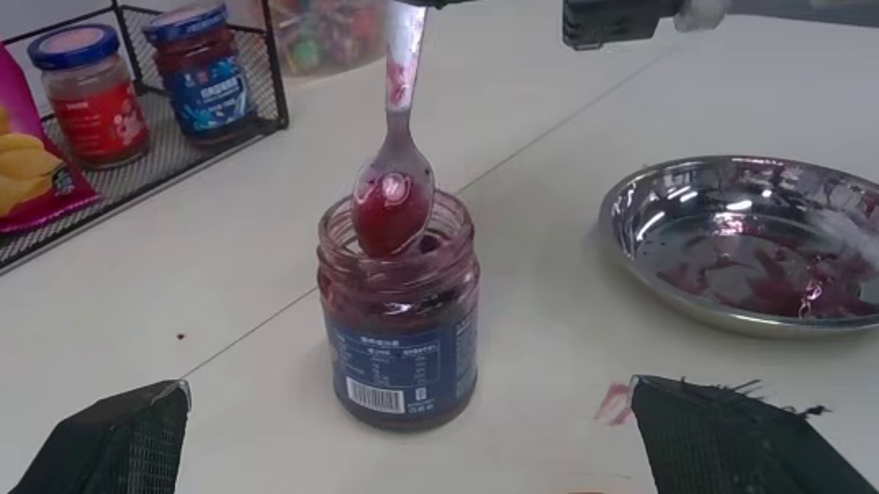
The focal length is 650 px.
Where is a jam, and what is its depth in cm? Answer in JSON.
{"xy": [400, 314], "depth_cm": 21.4}
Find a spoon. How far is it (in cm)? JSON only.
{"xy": [393, 197], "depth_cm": 20.5}
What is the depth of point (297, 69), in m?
0.573
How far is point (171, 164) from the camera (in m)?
0.463
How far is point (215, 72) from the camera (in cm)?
44.3
